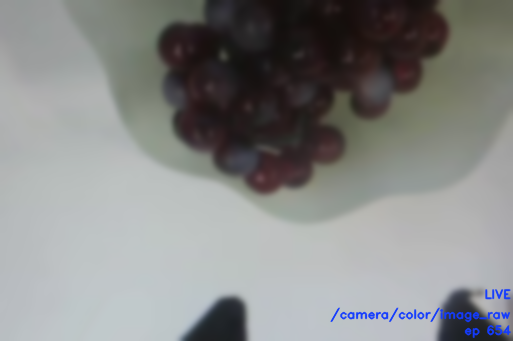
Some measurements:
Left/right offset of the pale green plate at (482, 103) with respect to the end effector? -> 6.7 centimetres to the right
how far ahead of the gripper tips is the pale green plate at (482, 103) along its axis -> 16.2 centimetres
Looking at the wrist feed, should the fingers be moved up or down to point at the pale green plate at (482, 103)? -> up
